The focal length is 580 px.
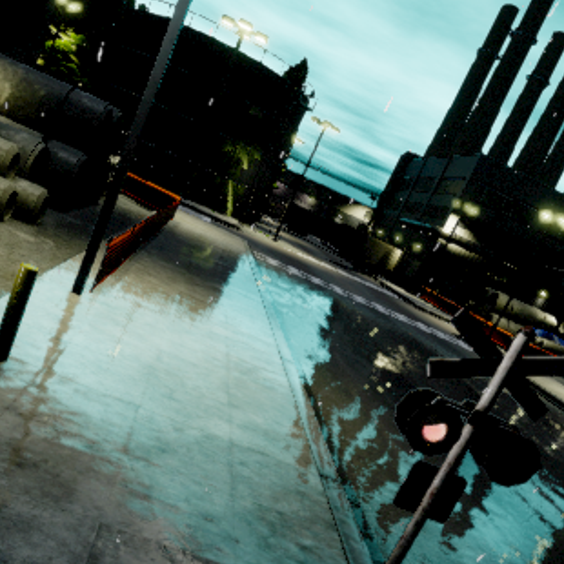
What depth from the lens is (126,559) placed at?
14.2ft

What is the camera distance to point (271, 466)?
23.3 ft

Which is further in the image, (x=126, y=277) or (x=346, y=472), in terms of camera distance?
(x=126, y=277)

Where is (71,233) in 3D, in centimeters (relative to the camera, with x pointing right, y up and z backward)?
(-590, 127, -1605)

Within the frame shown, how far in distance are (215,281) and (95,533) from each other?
13668 mm

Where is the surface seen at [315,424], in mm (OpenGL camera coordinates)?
(521, -2342, -9263)

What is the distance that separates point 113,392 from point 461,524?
5.60m

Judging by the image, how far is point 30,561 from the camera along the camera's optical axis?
3.86 meters

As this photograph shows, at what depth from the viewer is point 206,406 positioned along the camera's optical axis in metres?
8.04

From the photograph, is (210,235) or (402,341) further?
(210,235)

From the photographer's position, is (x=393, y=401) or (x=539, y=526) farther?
(x=393, y=401)

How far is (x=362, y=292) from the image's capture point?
4049cm

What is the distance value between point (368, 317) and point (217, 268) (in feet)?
33.6

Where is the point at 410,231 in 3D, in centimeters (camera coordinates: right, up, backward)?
(1456, 535, -6929)

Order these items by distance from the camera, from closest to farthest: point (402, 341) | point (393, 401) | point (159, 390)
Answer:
point (159, 390) < point (393, 401) < point (402, 341)

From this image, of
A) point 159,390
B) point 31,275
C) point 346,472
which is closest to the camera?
point 31,275

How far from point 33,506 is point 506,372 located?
382 centimetres

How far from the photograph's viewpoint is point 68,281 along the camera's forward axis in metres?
11.0

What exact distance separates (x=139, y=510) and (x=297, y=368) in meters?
8.19

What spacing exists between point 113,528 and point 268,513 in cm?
190

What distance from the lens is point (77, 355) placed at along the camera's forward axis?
25.4 ft

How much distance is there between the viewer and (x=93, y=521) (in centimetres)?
459

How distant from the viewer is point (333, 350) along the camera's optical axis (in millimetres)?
17153
